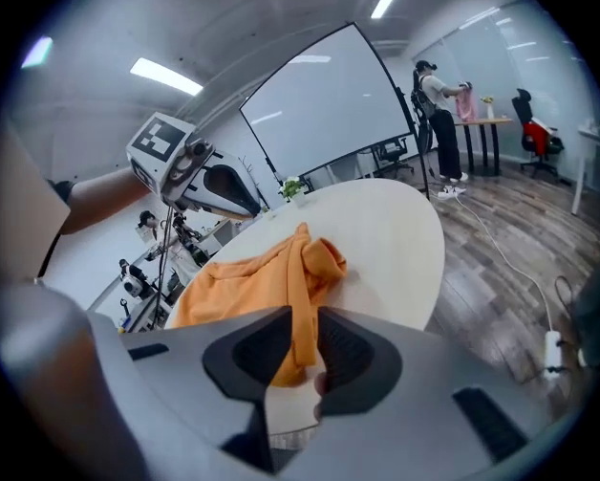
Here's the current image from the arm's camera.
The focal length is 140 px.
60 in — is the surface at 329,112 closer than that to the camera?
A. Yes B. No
A. Yes
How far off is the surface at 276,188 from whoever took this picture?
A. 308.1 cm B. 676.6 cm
A. 308.1 cm
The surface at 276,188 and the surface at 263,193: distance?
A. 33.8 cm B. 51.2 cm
A. 33.8 cm
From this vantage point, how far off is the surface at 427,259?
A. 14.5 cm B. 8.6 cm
A. 14.5 cm
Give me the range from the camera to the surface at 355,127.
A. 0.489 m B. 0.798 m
B. 0.798 m
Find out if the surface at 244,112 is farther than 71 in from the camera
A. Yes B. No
B. No
